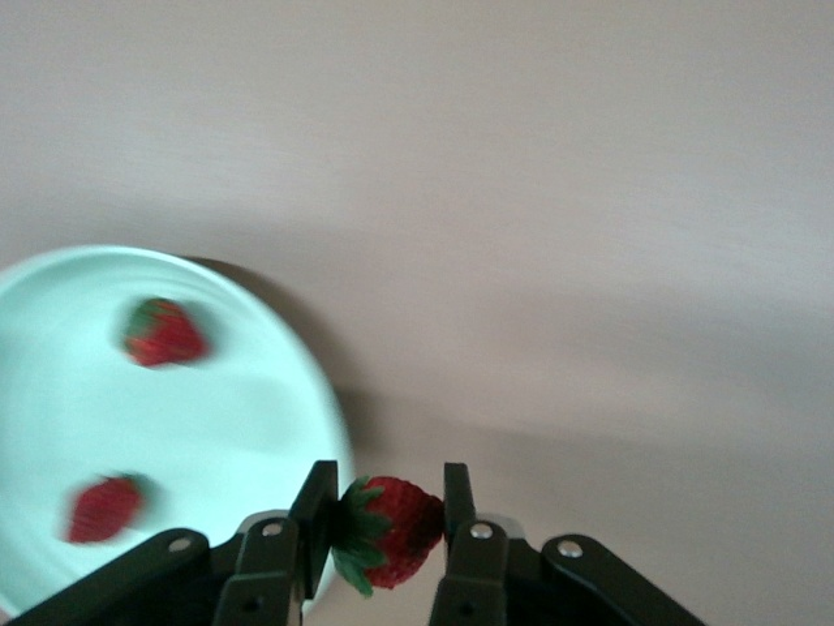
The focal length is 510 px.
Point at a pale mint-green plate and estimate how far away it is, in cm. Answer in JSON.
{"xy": [227, 431], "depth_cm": 24.1}
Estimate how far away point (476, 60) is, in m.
0.21
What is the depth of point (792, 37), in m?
0.20
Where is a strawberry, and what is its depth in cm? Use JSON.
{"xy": [386, 527], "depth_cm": 13.8}
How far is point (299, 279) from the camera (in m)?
0.23
